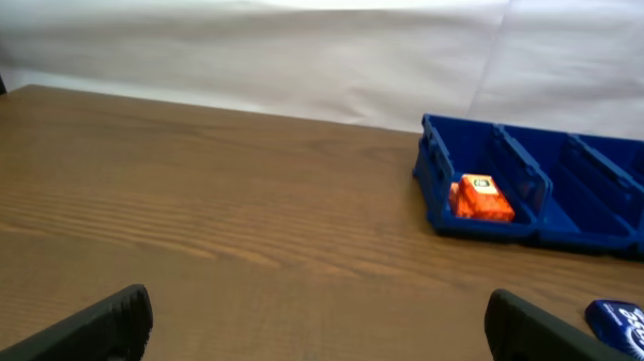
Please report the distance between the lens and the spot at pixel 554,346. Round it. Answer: Roughly 7 cm
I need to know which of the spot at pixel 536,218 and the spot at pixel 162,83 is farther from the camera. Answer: The spot at pixel 162,83
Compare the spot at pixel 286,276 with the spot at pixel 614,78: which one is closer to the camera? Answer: The spot at pixel 286,276
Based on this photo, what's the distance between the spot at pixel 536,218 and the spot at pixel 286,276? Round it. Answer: Roughly 26 cm
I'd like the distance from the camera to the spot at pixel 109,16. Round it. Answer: Roughly 55 cm
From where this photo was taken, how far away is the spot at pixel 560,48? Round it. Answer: Roughly 52 cm
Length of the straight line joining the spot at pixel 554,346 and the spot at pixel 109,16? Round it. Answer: Roughly 69 cm
